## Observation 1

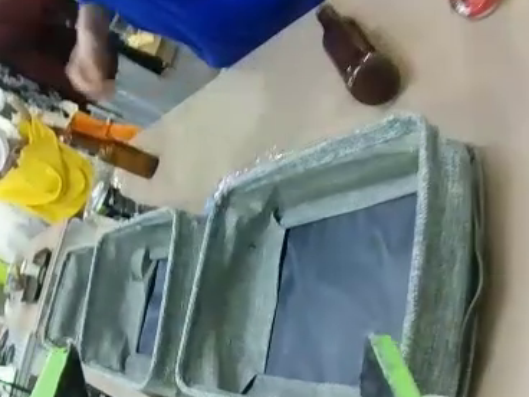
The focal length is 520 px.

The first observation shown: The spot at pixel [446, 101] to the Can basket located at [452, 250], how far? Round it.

around 18 cm

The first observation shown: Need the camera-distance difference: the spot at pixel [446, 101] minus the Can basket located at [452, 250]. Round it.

around 12 cm

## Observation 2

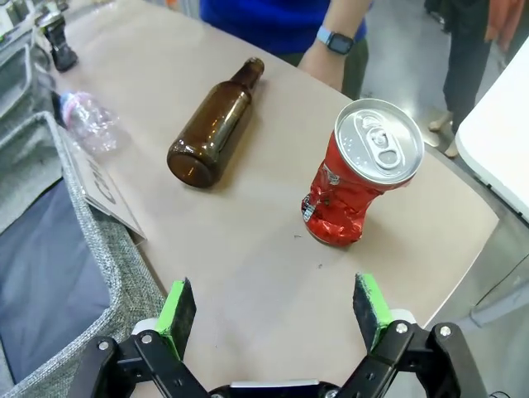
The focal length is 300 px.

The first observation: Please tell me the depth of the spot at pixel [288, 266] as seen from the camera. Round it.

around 54 cm

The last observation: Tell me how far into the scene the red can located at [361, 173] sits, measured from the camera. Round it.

around 14 cm

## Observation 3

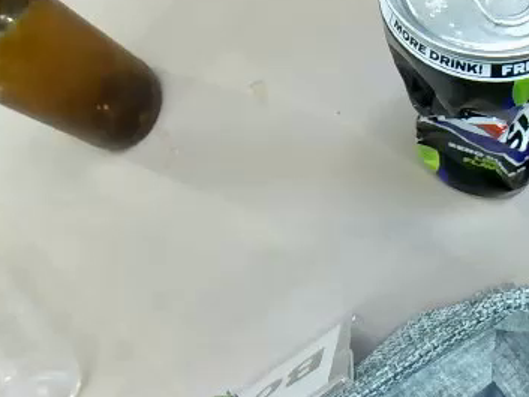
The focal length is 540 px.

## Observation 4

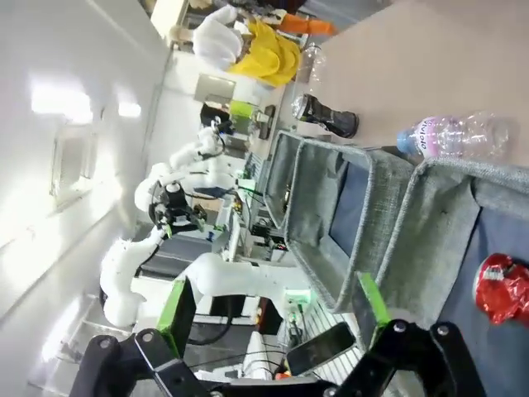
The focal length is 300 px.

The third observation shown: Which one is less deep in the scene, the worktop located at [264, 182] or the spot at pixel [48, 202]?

the worktop located at [264, 182]

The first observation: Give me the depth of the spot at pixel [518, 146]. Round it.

around 37 cm

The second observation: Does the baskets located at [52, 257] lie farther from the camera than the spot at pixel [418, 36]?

no

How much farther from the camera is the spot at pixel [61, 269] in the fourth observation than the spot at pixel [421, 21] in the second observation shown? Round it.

54 cm

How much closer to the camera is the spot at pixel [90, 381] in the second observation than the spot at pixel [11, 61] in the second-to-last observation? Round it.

15 cm

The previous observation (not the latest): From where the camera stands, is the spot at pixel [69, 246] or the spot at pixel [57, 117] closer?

the spot at pixel [57, 117]

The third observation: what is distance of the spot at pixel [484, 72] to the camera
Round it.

around 12 cm

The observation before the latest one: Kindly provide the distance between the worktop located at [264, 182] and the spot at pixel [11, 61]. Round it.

around 13 cm

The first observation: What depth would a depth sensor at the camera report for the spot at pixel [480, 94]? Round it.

around 41 cm

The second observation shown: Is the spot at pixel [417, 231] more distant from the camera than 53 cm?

no

